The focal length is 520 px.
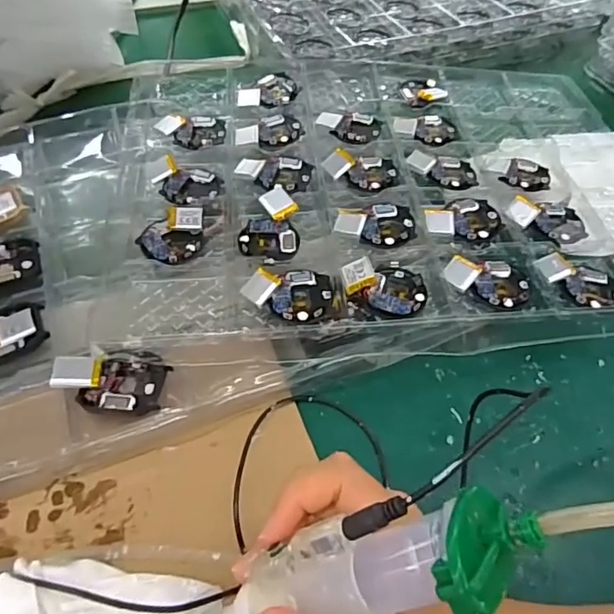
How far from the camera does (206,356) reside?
331 mm

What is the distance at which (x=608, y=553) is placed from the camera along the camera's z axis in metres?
0.308

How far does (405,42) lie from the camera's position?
54.7 centimetres

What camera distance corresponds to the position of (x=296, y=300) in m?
0.342

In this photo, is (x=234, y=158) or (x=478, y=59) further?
(x=478, y=59)

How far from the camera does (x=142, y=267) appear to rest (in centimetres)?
35.7

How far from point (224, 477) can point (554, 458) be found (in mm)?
208

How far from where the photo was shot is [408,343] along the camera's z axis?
1.130 feet

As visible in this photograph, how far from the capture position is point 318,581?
209 millimetres

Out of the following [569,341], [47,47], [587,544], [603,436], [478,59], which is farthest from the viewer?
[478,59]

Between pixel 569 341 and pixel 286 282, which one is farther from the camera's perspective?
pixel 569 341

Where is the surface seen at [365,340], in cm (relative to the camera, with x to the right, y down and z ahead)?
(3.9, 2.1, 34.8)

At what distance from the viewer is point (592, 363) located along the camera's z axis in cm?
38.0

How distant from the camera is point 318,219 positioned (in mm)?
393

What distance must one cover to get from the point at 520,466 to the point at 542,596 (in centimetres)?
6.9

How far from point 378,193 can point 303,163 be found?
6.7 cm

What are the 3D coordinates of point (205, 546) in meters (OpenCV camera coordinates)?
(-0.054, 0.127, 0.298)

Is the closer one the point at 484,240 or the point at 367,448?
the point at 367,448

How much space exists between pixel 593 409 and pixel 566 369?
31mm

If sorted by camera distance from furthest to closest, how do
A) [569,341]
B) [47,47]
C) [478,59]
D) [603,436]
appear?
[478,59]
[47,47]
[569,341]
[603,436]

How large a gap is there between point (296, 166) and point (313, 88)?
0.129 m

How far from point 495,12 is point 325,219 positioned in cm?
41.1

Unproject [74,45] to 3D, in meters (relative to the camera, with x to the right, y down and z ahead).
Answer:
(-0.223, -0.251, 0.475)
